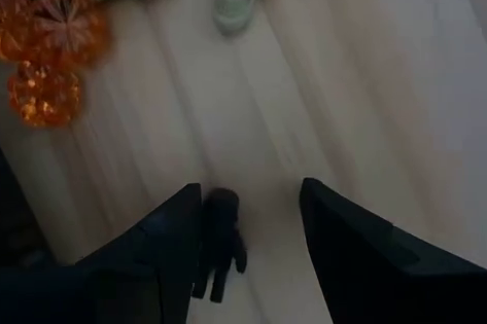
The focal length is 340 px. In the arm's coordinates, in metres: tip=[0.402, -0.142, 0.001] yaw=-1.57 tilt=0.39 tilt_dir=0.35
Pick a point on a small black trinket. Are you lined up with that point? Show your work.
Small black trinket: pixel (220, 242)
Where the gripper would land: (250, 197)
Error right in the image ≈ -0.010 m
Error up in the image ≈ -0.014 m
Image right, in the arm's axes = (cos(yaw), sin(yaw)) = (cos(-1.57), sin(-1.57)) = (0.001, -1.000)
Image up, in the arm's axes = (-sin(yaw), cos(yaw)) = (1.000, 0.001)
Move = error right × image right + error up × image up = -0.010 × (0.001, -1.000) + (-0.014) × (1.000, 0.001) = (-0.014, 0.010) m
Target = tip + move = (0.402, -0.142) + (-0.014, 0.010) = (0.388, -0.132) m
Distance to move = √((-0.014)² + 0.010²) = 0.017 m
Lined up (within 0.02 m)? 0.017 < 0.02, so yes
